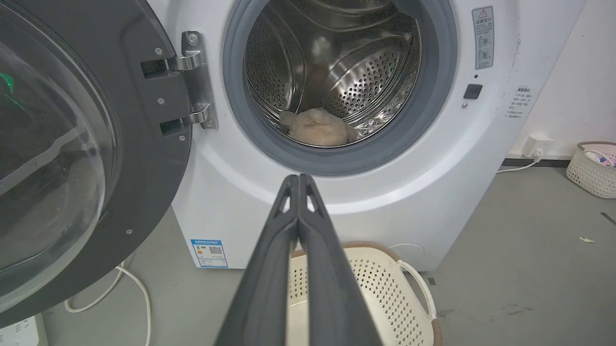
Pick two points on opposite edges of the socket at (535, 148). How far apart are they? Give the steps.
True span ~ 11.0 cm
Edges: (531, 157), (543, 134)
Span in the image = sqrt((543 - 531)**2 + (157 - 134)**2) = 26 px
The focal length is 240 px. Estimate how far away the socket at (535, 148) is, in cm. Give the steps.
Depth = focal length * true span / span in the image = 240 * 11.0 / 26 = 101.5 cm
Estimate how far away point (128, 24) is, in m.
0.235
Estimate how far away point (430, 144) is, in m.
0.404
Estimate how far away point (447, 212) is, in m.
0.468
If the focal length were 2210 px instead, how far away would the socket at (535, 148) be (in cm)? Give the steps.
Depth = focal length * true span / span in the image = 2210 * 11.0 / 26 = 935.0 cm
